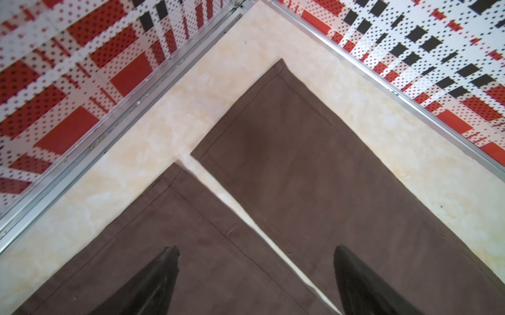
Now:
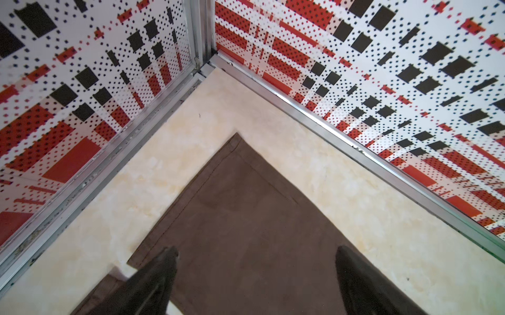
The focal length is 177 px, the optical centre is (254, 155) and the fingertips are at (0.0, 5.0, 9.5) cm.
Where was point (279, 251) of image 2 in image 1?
[322, 165]
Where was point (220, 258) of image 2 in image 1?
[269, 163]
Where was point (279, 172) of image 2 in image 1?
[321, 100]
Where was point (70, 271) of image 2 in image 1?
[140, 158]
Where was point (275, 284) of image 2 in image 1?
[319, 191]
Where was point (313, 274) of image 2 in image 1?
[353, 189]
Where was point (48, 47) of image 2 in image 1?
out of view
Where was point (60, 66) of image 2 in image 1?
out of view
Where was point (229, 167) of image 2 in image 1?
[274, 88]
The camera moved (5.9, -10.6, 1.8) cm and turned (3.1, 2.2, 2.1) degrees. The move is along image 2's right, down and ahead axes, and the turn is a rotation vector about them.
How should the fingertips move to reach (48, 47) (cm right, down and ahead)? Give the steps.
Match in image 1: out of view, so can't triangulate
Depth ≈ 17.3 cm
Right of the camera ≈ -20.2 cm
Down from the camera ≈ -10.0 cm
Offset = (right, down, depth) − fingertips = (-20.2, -10.0, 17.3) − (0.0, 5.0, 9.5) = (-20.2, -15.0, 7.8) cm
Is that point where the fingertips would close? no
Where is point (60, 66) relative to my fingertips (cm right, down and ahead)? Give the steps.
Match in image 1: out of view, so can't triangulate
Depth ≈ 18.9 cm
Right of the camera ≈ -20.8 cm
Down from the camera ≈ -8.9 cm
Offset = (right, down, depth) − fingertips = (-20.8, -8.9, 18.9) − (0.0, 5.0, 9.5) = (-20.8, -13.9, 9.4) cm
Is that point where the fingertips would close? no
